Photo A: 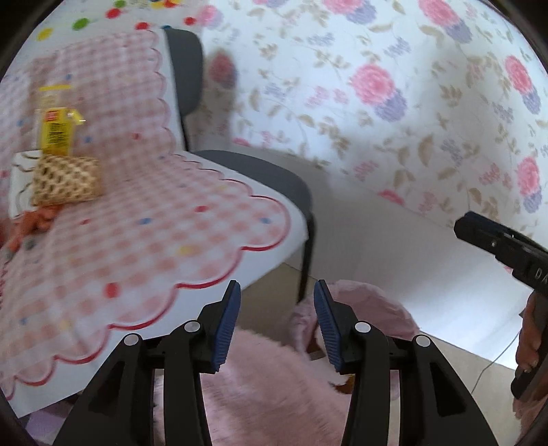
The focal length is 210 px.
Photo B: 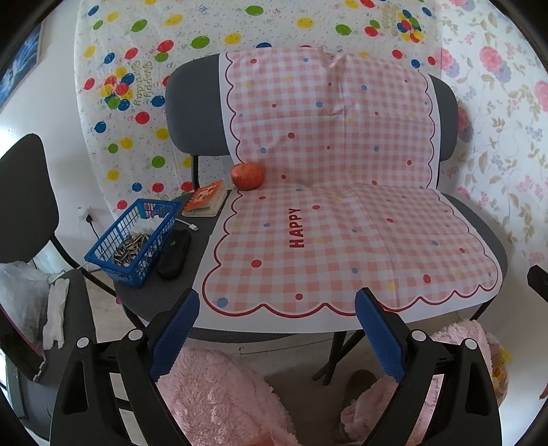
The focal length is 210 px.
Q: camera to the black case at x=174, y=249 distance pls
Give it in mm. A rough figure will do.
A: 307
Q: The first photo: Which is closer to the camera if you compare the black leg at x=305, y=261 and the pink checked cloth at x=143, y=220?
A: pink checked cloth
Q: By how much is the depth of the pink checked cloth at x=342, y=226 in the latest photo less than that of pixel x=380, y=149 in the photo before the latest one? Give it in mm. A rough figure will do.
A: 103
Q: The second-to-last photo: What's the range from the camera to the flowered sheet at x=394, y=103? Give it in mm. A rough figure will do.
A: 373
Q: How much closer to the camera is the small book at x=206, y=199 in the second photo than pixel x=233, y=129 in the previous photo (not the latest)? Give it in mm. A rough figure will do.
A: 233
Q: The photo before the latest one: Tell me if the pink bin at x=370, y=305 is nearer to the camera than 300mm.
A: No.
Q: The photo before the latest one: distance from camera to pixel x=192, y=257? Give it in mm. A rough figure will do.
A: 195
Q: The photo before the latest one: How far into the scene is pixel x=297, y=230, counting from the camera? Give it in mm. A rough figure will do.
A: 267
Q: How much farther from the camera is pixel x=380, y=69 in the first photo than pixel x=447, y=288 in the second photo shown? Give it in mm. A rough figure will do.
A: 96
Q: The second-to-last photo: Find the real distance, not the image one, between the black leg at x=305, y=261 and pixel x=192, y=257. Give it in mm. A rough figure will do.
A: 255
